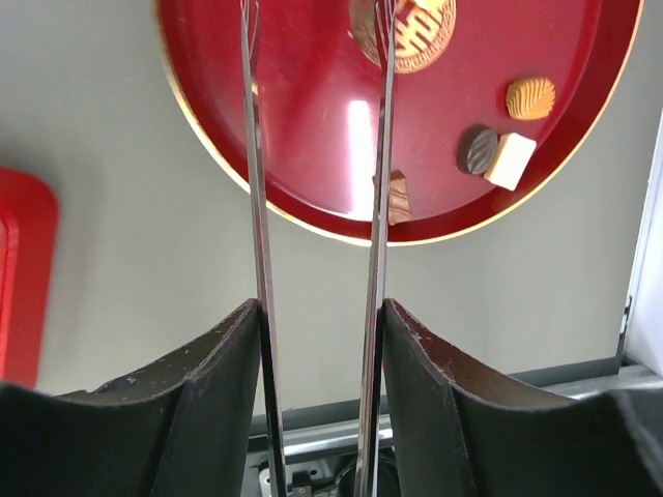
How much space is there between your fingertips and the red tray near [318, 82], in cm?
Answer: 17.7 centimeters
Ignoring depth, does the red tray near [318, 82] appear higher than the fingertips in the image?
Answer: yes
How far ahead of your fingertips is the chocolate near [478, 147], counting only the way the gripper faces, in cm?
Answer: 15.6 centimeters
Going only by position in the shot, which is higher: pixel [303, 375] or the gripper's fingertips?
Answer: the gripper's fingertips
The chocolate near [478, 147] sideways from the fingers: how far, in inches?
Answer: 4.2 inches right
